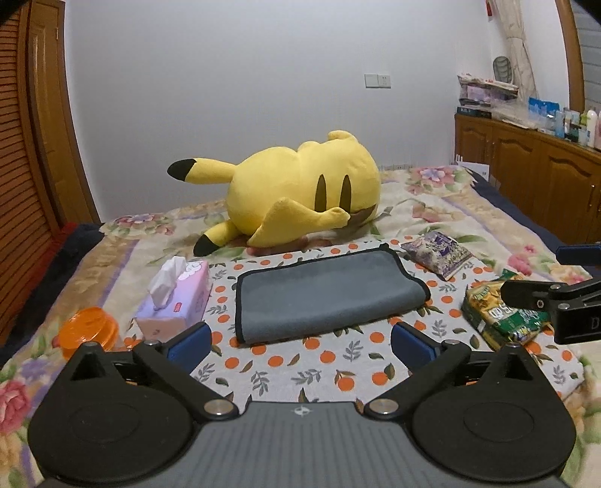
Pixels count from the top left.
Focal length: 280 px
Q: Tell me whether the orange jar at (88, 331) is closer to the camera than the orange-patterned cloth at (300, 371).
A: Yep.
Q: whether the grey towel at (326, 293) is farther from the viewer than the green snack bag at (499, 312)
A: Yep.
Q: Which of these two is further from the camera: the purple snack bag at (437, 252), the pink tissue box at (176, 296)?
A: purple snack bag
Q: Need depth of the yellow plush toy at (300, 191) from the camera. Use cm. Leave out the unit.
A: 62.6
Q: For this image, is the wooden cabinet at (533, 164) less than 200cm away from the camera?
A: Yep.
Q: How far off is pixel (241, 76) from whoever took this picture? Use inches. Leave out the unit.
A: 52.3
